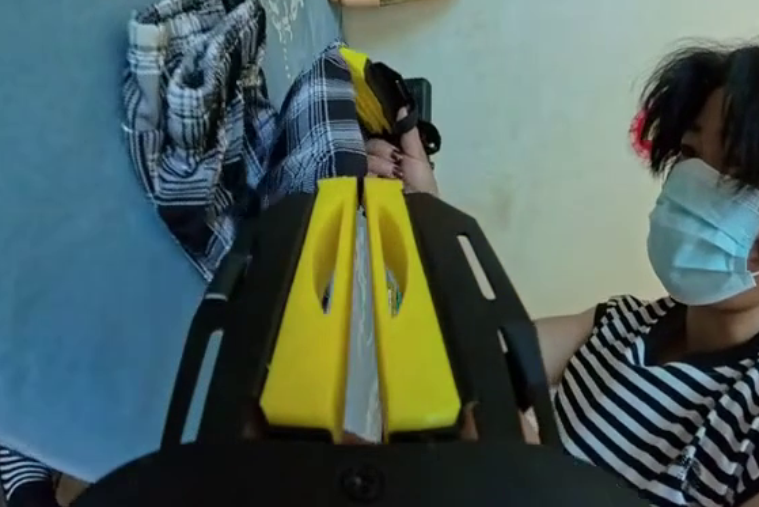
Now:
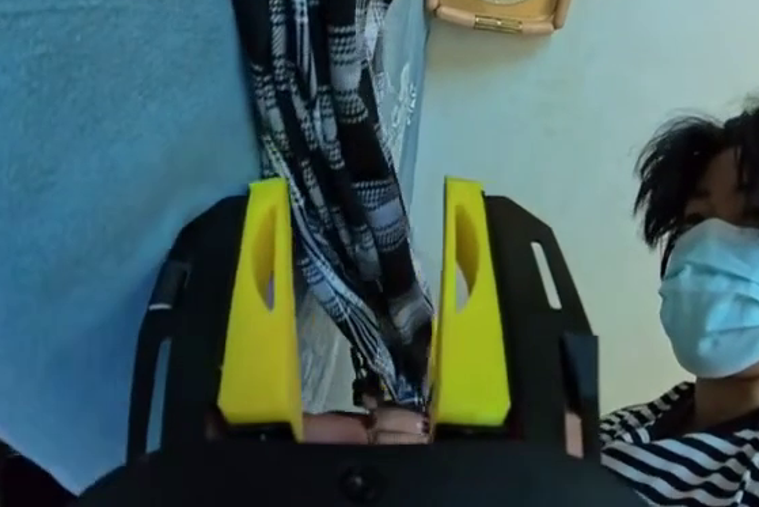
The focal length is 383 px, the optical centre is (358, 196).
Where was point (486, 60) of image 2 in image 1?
[403, 27]
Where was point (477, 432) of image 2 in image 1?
on the gripper
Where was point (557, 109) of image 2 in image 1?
[482, 55]
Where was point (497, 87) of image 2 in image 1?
[420, 49]
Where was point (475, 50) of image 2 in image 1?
[390, 21]
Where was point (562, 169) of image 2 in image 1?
[501, 107]
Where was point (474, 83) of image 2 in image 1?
[397, 51]
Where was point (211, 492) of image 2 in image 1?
on the gripper
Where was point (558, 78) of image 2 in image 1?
[476, 26]
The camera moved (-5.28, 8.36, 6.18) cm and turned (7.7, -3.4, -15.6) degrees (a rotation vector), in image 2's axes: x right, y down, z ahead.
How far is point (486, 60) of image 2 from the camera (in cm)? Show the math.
Match in image 1: (403, 27)
Lens distortion: too large to triangulate
Depth by eye: about 85.4 cm
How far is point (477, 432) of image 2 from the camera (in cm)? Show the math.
Match in image 1: it moves with the camera, so can't triangulate
Depth by eye: about 6.0 cm
